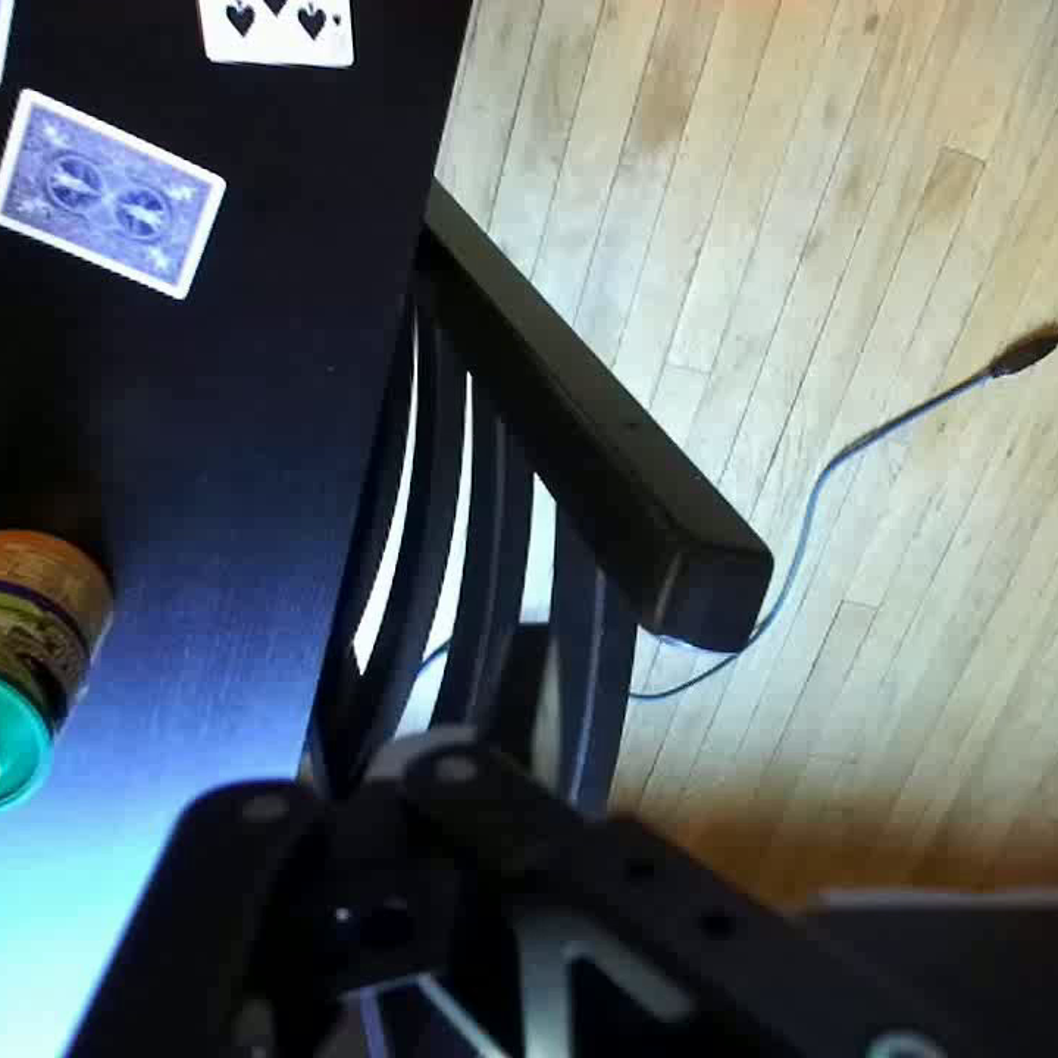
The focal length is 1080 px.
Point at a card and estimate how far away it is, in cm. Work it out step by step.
Location: (103, 196)
Edge pixels: (78, 256), (129, 133)
Size in pixels = sqrt((129 - 78)**2 + (256 - 133)**2) = 133 px
Physical size ~ 6.3 cm
Distance from the camera = focal length * physical size / size in pixels = 1080 * 6.3 / 133 = 51.2 cm
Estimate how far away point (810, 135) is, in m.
1.331
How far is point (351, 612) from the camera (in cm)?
63.5
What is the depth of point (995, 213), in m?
1.422
